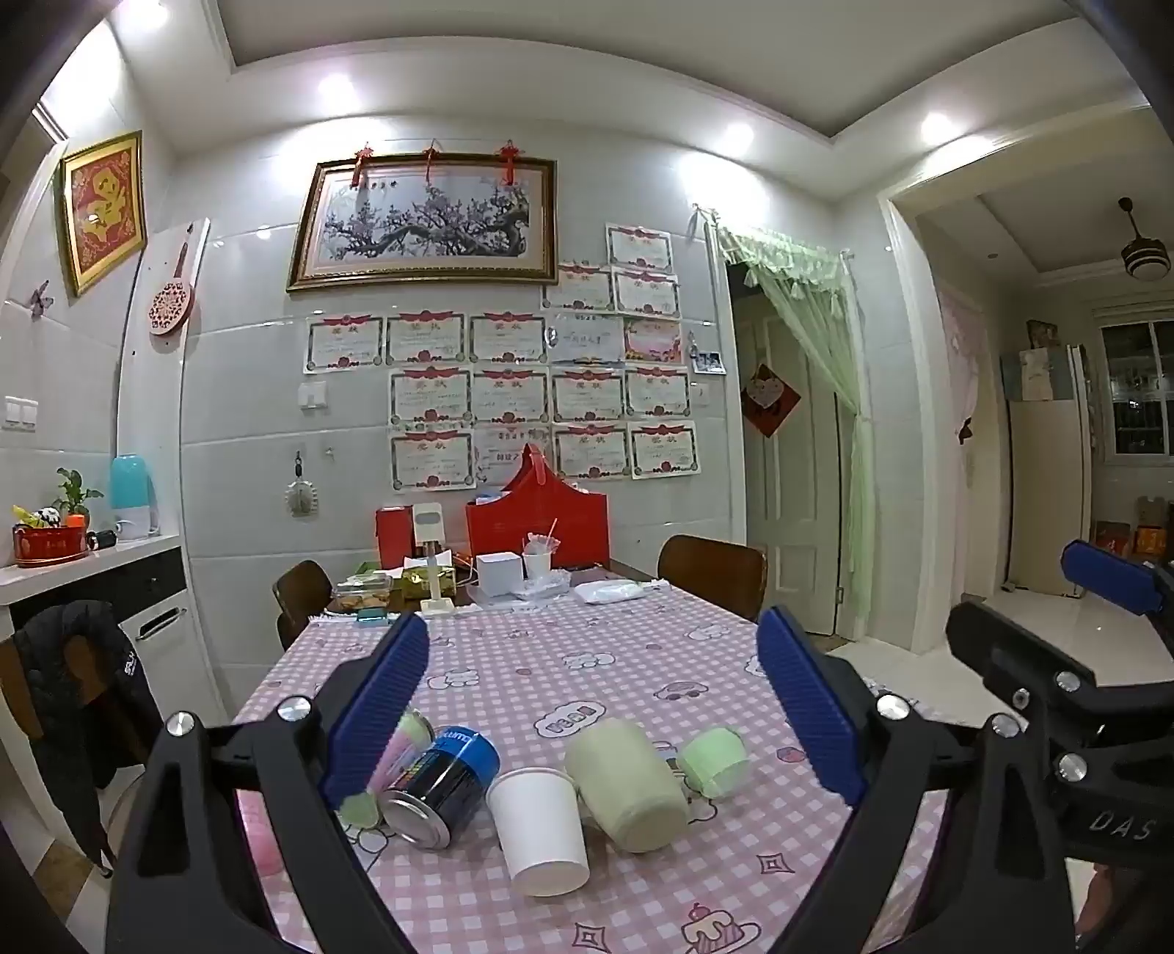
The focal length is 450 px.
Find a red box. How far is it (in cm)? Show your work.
Position in the image: (540, 498)
Edge pixels: (467, 505), (607, 505)
Size in the image = 607 − 467 = 140 px
Actual size ≈ 41.5 cm
Depth = focal length × actual size / size in the image = 450 × 41.5 / 140 = 133.4 cm
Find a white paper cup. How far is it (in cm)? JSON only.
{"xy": [532, 803], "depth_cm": 26.7}
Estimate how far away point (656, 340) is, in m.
1.633
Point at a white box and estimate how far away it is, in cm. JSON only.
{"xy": [499, 571], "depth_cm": 105.7}
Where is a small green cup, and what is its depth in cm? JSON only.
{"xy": [715, 763], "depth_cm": 31.6}
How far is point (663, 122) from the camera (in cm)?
149.2
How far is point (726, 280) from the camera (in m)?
1.724
